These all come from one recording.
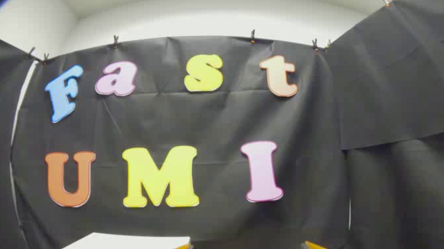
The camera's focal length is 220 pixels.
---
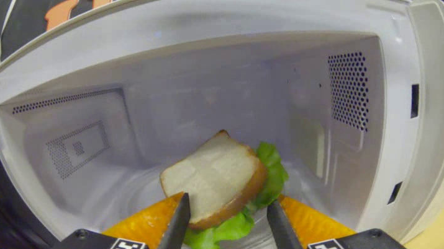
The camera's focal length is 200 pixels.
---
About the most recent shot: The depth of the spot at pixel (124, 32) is seven centimetres.
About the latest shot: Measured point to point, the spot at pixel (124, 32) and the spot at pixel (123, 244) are ten centimetres apart.
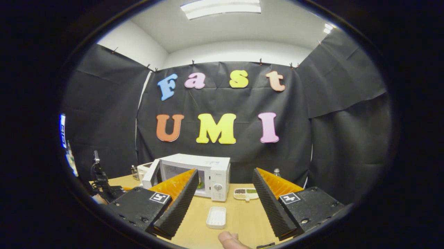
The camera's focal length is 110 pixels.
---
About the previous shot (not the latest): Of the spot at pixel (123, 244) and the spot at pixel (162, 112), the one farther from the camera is the spot at pixel (162, 112).
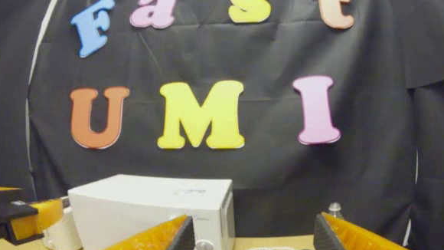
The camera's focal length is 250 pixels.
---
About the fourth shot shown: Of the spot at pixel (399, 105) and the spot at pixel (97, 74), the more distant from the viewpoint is the spot at pixel (97, 74).
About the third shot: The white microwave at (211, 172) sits forty-seven centimetres from the camera.
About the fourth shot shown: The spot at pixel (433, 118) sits sixty-six centimetres from the camera.
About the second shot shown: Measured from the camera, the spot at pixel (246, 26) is seven centimetres away.
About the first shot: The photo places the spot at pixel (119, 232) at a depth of seventy-three centimetres.
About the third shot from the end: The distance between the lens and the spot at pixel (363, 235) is six centimetres.
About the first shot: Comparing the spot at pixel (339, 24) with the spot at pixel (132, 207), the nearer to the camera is the spot at pixel (132, 207).
